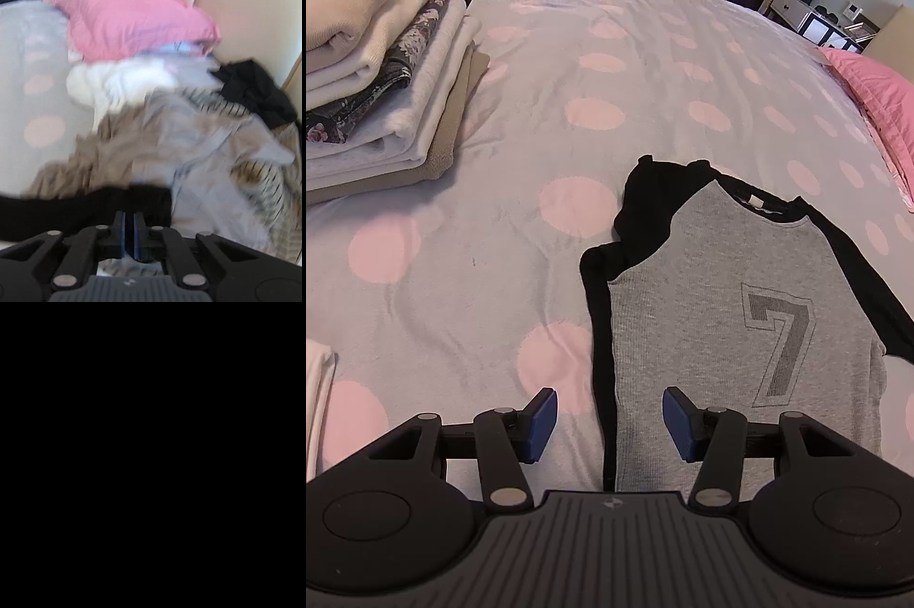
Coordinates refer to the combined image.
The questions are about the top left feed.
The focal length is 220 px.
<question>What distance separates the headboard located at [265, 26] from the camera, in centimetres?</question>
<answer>47.9cm.</answer>
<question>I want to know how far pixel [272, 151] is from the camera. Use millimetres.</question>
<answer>Looks like 277mm.</answer>
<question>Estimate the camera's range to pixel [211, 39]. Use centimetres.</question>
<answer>Around 63.8cm.</answer>
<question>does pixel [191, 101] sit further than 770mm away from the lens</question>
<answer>no</answer>
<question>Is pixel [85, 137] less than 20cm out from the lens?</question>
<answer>no</answer>
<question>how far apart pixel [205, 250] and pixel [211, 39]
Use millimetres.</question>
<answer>Approximately 714mm.</answer>
